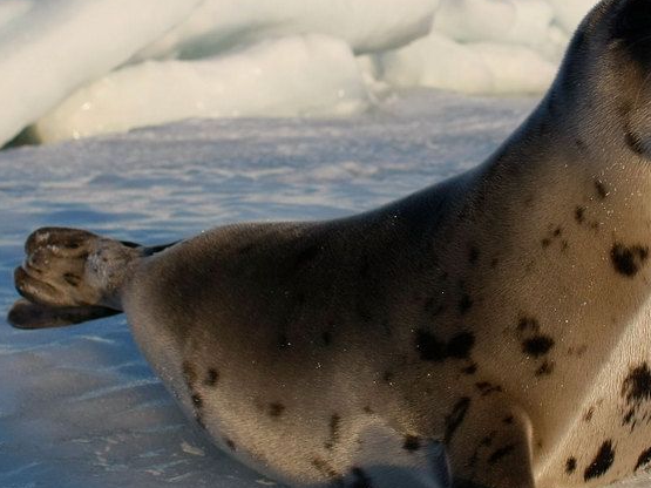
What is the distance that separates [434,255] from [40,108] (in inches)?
218

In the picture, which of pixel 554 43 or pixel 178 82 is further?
pixel 554 43

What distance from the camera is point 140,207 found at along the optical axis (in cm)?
538

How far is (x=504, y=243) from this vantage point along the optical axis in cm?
225

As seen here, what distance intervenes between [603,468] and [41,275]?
59.1 inches

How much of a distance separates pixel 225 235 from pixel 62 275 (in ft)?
1.74

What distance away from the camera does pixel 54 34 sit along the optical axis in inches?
291

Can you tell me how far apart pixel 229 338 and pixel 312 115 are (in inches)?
263

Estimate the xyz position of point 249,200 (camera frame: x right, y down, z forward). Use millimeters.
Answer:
(-324, -188, 5564)

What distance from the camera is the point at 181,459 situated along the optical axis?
252 centimetres

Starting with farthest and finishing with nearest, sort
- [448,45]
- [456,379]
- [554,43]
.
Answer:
[554,43]
[448,45]
[456,379]

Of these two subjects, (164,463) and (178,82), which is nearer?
(164,463)

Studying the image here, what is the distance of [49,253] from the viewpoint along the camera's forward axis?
125 inches

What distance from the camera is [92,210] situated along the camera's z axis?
5.29 m

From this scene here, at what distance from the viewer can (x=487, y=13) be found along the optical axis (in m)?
11.6

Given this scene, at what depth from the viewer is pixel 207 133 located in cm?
791

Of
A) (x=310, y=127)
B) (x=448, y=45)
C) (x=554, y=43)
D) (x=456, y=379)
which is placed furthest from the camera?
(x=554, y=43)

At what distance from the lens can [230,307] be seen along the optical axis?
259cm

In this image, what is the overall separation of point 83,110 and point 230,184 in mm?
2464

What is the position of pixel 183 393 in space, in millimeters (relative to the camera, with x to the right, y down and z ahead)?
(-286, 301, 2643)

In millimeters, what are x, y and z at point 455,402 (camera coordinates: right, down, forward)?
(214, 262, 2157)

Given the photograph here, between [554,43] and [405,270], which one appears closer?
[405,270]

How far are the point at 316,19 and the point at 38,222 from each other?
4649 mm
